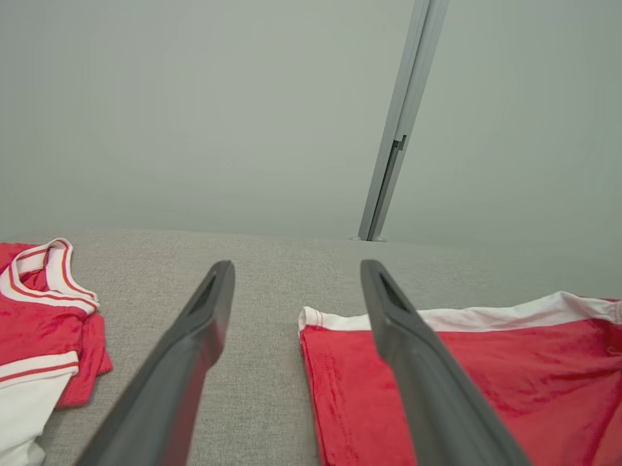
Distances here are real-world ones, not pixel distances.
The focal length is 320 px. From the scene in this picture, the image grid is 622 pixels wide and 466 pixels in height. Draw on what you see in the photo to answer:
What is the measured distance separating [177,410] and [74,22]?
70.9 centimetres

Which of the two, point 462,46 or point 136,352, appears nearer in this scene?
point 136,352

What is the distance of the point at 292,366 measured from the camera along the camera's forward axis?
0.26 m

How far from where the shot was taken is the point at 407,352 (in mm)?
72

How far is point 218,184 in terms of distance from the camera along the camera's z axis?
69.7cm

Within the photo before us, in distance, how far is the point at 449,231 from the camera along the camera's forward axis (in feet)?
2.86

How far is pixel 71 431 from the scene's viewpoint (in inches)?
7.60

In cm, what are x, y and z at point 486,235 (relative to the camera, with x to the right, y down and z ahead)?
(48.0, 0.6, 89.2)

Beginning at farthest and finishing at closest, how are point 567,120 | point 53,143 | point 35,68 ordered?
1. point 567,120
2. point 53,143
3. point 35,68

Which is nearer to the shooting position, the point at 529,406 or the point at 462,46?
the point at 529,406

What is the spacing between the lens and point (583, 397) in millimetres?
251

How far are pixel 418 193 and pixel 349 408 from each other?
667 millimetres

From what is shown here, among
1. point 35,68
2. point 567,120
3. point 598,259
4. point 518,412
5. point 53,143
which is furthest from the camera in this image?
point 598,259

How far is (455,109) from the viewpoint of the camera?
2.339 ft

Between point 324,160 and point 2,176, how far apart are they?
0.65 meters

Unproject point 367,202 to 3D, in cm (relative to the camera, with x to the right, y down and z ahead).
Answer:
(13.7, -7.3, 78.8)

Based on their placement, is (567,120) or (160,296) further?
(567,120)

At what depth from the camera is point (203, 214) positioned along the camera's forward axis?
72.3 centimetres

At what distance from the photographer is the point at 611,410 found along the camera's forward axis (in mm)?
239

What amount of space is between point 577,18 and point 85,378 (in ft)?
3.27

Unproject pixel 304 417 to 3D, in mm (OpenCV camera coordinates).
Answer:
(-4, 126, 223)

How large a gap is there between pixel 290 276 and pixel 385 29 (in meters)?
0.53

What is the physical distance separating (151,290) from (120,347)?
0.241ft
